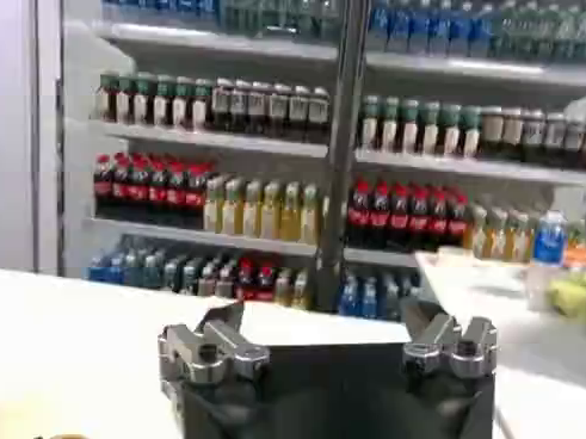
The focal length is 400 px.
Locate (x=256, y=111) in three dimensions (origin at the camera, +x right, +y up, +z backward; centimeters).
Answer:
(-13.2, 39.1, -145.1)

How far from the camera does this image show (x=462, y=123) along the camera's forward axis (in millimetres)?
1380

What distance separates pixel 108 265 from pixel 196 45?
887mm

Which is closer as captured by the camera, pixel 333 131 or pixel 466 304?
pixel 466 304

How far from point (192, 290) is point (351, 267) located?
2.101ft

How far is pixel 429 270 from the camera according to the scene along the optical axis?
1058 millimetres

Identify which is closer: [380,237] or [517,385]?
[517,385]

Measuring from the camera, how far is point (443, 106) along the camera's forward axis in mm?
1385

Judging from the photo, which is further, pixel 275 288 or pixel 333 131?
pixel 275 288

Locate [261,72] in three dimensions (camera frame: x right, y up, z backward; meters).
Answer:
(-0.128, 0.619, -1.682)

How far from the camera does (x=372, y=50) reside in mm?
1406

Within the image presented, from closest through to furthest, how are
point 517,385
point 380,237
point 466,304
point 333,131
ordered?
point 517,385
point 466,304
point 333,131
point 380,237

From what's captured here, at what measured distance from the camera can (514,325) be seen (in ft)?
2.44

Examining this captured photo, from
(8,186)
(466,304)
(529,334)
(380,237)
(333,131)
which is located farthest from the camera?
(8,186)

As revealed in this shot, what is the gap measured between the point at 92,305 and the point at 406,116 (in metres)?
1.16

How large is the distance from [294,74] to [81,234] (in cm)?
105.6

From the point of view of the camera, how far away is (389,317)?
4.768 feet

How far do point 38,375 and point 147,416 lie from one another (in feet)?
0.51

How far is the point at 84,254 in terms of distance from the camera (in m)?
1.58

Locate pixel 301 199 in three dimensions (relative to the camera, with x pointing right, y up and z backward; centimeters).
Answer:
(3.3, 7.3, -148.3)

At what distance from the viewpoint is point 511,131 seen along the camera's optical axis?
1.36 m

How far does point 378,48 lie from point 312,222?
672 millimetres

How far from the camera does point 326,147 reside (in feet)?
4.69
